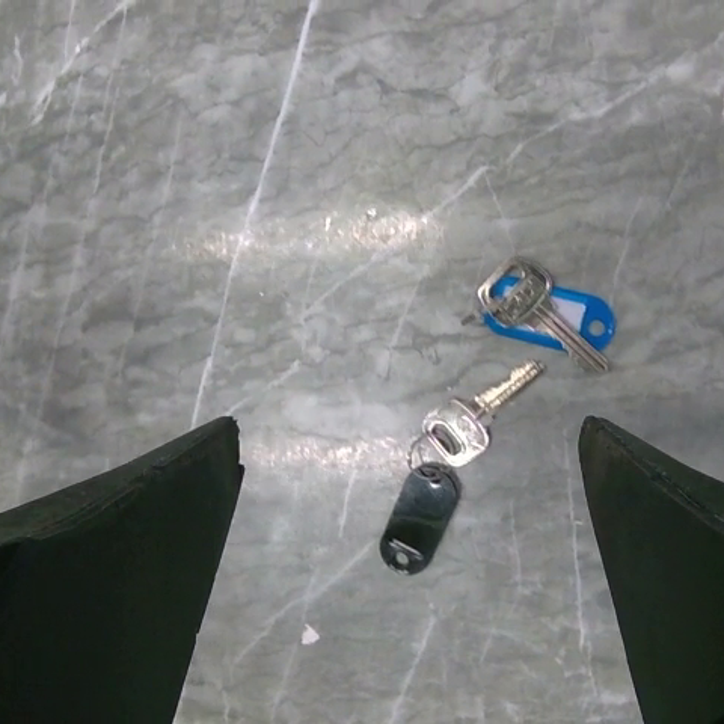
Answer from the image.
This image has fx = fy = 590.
Question: how far do the fingers have to go forward to get to the black-tagged key at (456, 433)
Use cm. Number only.
Answer: 4.4

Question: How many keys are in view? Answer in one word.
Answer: Two

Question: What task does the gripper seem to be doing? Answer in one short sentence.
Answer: It seems to be reaching to pick up a key.

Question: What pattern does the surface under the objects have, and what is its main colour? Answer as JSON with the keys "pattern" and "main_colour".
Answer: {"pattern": "marble-like with pale veins", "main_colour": "grey"}

